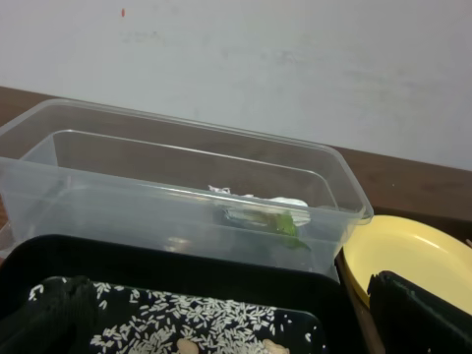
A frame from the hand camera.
**In this wrist-cam shot, is the plate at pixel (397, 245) on the left or the right side of the fingers? Tell me briefly.**
It's right for the plate.

**How far is the plate beyond where the jaws currently end, along the gripper axis (mm)? No need to be exact. Tell me briefly.**
Approximately 239 mm.

